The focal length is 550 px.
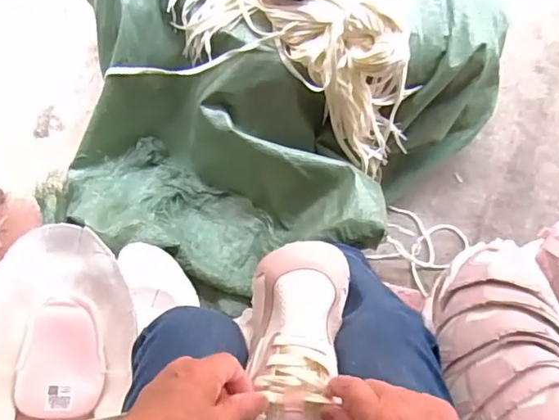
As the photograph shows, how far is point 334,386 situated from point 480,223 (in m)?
0.703

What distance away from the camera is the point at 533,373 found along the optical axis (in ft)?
2.054

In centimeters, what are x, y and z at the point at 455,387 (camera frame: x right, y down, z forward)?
(21.2, 21.5, 65.8)

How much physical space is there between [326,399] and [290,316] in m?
0.071

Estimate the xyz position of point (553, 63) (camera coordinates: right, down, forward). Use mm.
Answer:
(584, -310, 1206)

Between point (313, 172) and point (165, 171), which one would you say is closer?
point (313, 172)

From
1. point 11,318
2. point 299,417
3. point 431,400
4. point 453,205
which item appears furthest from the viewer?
point 453,205

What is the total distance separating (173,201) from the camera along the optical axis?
95.9 cm

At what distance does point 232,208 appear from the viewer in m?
0.958

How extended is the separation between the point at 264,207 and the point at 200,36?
0.293 m

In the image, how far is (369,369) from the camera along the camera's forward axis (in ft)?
1.516

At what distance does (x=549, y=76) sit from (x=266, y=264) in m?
0.971

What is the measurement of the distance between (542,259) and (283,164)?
383 mm

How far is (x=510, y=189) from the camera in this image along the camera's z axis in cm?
104.7

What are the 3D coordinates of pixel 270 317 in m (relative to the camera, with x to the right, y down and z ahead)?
(-0.008, 0.094, 0.473)

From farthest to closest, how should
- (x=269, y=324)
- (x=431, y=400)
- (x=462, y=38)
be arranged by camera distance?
(x=462, y=38) → (x=269, y=324) → (x=431, y=400)

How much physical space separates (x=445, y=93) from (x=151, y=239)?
515 millimetres

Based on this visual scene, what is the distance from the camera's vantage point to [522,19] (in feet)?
4.131

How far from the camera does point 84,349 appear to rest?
1.808ft

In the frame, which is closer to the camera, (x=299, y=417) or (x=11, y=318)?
(x=299, y=417)

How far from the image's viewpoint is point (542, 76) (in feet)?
3.898

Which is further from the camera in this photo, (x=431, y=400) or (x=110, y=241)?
(x=110, y=241)

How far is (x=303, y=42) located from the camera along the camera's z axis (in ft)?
2.588
